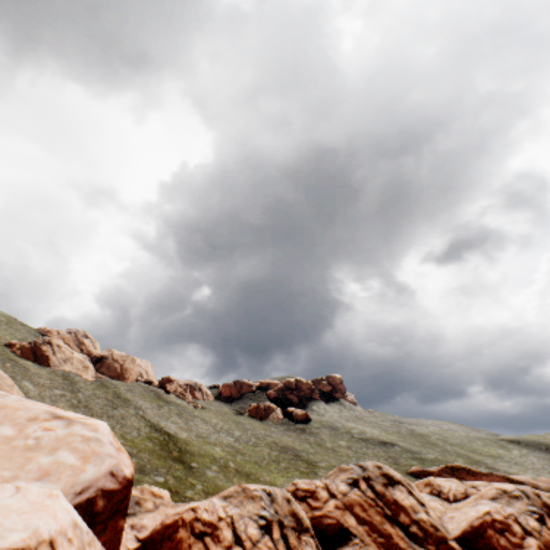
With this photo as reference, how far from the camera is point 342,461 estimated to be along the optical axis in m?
72.4

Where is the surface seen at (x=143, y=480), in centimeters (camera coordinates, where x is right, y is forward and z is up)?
(-1493, 5038, -2309)

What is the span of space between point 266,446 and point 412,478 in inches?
861

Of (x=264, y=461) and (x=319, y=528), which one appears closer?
(x=319, y=528)

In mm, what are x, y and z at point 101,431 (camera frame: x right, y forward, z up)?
(-6384, 16381, -5801)

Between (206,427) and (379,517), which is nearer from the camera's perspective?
(379,517)

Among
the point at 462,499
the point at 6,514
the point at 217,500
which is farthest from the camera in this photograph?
the point at 462,499

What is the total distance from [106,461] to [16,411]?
4410 mm

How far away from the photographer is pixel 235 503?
3631cm

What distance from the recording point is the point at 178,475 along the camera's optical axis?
53.3 meters

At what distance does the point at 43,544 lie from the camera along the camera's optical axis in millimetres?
8126

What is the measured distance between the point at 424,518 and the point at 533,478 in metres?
40.8

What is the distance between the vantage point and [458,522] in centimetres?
4863

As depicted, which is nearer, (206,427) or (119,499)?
(119,499)

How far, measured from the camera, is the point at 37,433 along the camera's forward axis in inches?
594

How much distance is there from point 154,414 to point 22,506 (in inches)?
2755

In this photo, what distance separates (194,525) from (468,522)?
28.5 metres

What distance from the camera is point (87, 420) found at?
1709 cm

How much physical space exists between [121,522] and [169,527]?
18.3 m

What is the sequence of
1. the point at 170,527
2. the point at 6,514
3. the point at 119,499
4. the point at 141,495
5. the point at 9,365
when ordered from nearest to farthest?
the point at 6,514, the point at 119,499, the point at 170,527, the point at 141,495, the point at 9,365

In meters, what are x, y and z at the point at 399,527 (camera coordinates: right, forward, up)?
(11.23, 44.62, -23.64)

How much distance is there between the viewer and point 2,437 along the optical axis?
47.5 feet

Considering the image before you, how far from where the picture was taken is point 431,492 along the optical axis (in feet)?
196
